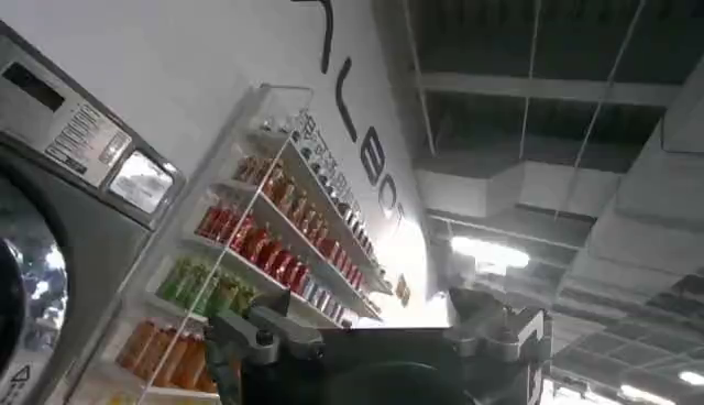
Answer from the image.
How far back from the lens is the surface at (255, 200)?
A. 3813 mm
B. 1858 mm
B
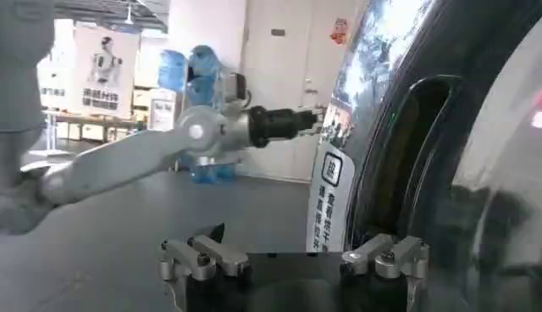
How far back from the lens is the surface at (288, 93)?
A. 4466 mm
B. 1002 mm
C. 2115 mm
C
